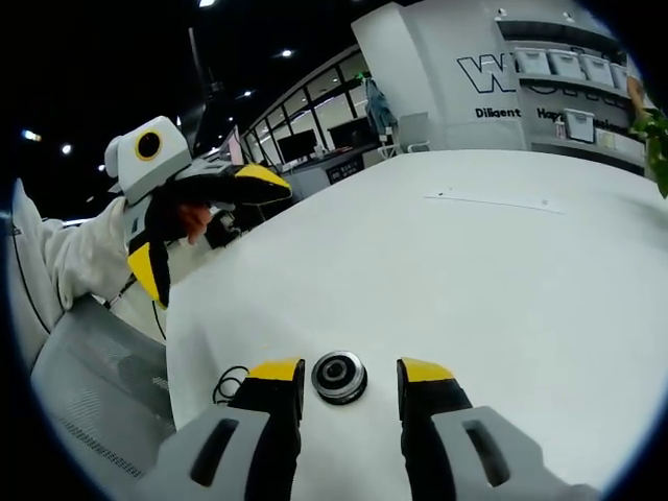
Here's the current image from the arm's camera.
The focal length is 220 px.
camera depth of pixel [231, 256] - 52.0 cm
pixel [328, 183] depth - 214.3 cm
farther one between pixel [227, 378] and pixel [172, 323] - pixel [172, 323]
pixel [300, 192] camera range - 244.1 cm
